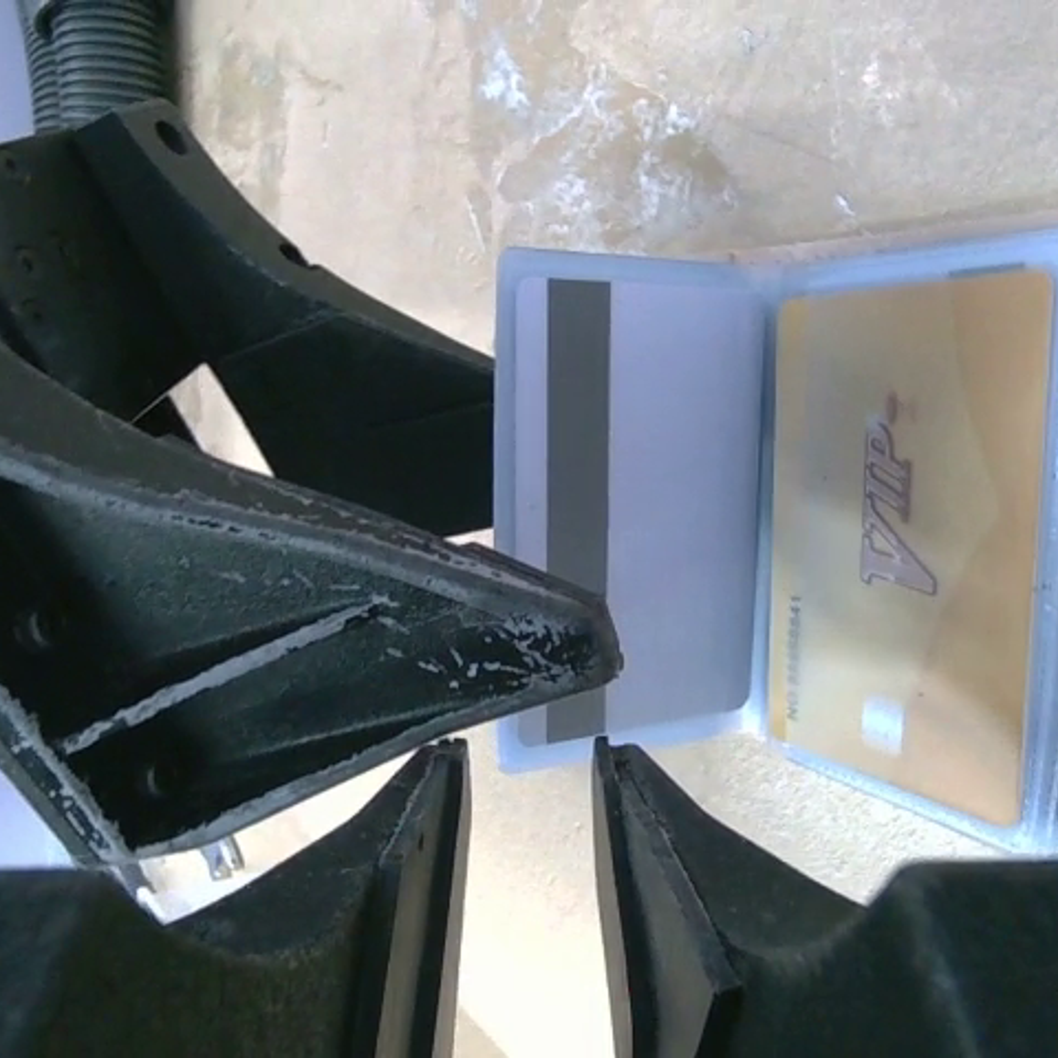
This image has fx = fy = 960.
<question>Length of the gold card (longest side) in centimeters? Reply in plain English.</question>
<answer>Probably 8.4 centimeters.</answer>
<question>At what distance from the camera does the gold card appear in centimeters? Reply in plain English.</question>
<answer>15.7 centimeters.</answer>
